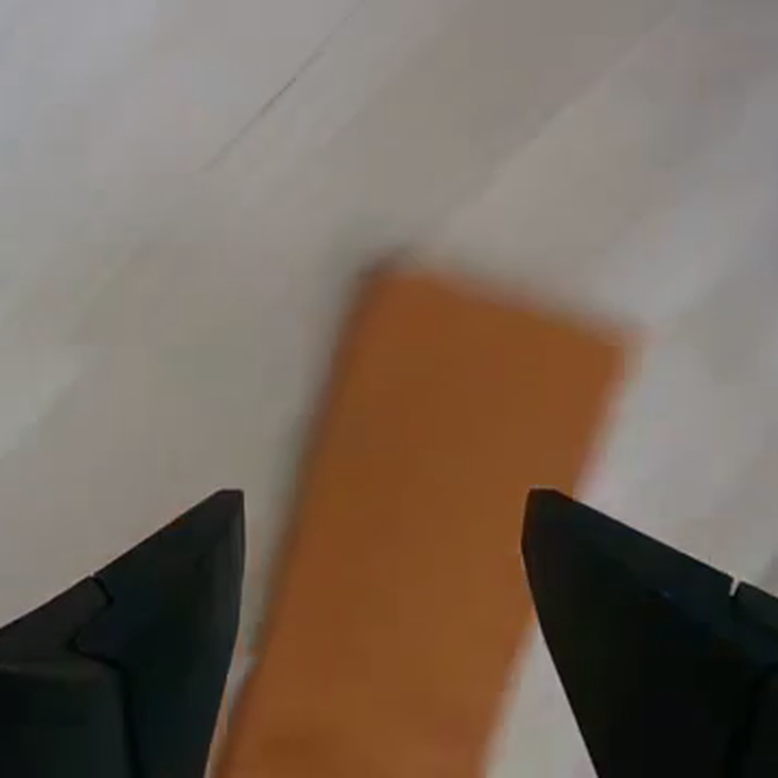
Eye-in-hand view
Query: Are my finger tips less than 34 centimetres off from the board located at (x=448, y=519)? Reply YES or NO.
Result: YES
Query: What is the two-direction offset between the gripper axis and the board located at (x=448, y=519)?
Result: 4.4 centimetres to the right / 7.6 centimetres down
